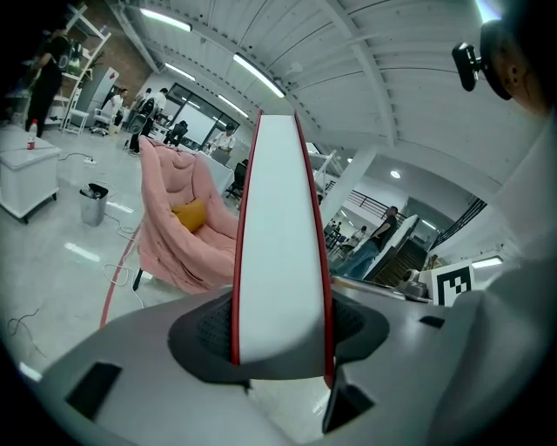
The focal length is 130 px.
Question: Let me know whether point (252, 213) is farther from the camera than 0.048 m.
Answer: yep

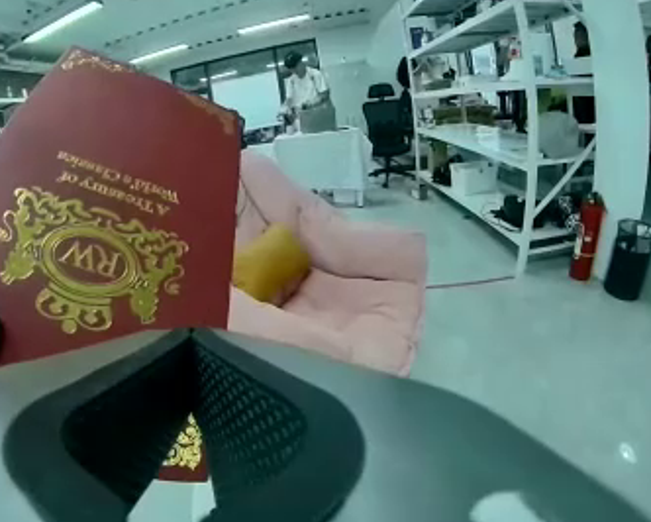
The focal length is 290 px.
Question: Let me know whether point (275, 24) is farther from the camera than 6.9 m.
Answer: nope

